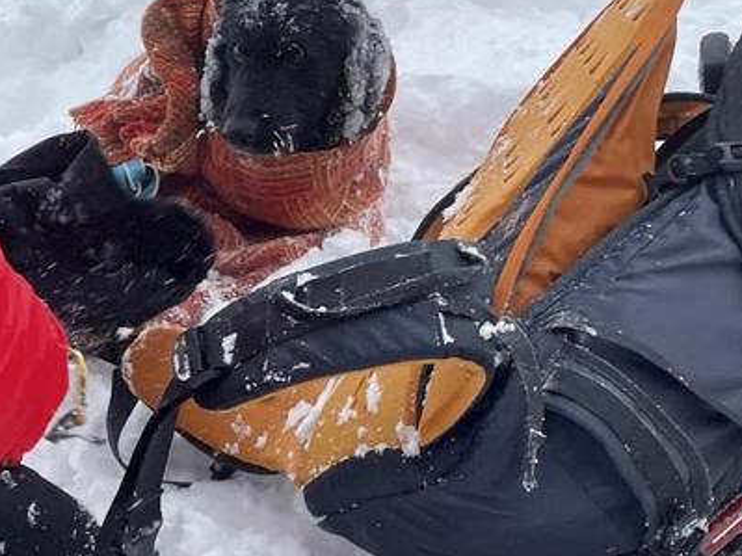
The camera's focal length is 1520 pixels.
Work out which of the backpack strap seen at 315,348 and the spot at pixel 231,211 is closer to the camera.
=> The backpack strap seen at 315,348, it seems.
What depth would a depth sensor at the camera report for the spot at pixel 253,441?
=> Close to 4.9 feet.
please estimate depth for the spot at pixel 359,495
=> The spot at pixel 359,495 sits about 4.3 feet away.
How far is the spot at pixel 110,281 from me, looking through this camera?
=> About 4.5 feet.
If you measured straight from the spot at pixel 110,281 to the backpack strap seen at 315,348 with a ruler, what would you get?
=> I get 0.7 feet.
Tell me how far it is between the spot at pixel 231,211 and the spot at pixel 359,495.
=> They're about 1.9 feet apart.
